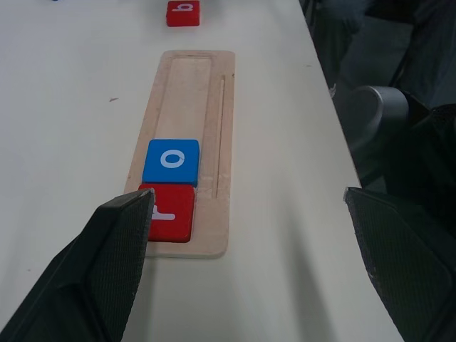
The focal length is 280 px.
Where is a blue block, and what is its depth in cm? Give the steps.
Location: (172, 158)
Endpoints: (146, 159), (198, 163)
Size in the image = sqrt((198 - 146)^2 + (163 - 159)^2) = 52 px
Physical size ≈ 3.0 cm
Distance = focal length * physical size / size in the image = 280 * 3.0 / 52 = 16.2 cm
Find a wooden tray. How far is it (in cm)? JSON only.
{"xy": [192, 95], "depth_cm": 20.3}
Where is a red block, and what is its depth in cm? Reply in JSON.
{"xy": [174, 199], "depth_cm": 14.9}
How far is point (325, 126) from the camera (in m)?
0.192
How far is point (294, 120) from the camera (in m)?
0.195
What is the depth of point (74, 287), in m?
0.058
